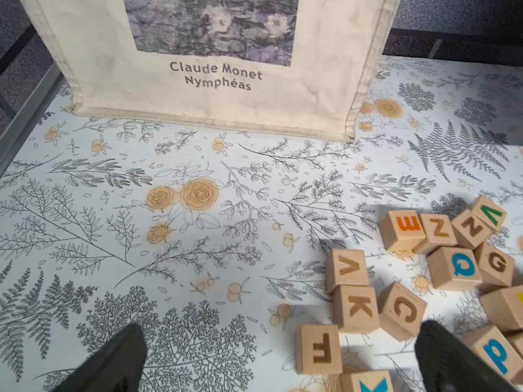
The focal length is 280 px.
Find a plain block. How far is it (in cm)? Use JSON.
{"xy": [402, 307], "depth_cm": 23.2}
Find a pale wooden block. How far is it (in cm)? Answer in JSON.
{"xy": [319, 359], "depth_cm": 20.6}
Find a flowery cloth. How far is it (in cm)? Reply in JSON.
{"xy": [175, 229], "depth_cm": 28.3}
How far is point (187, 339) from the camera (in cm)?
23.2
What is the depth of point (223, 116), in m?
0.37
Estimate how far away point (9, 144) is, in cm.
38.2
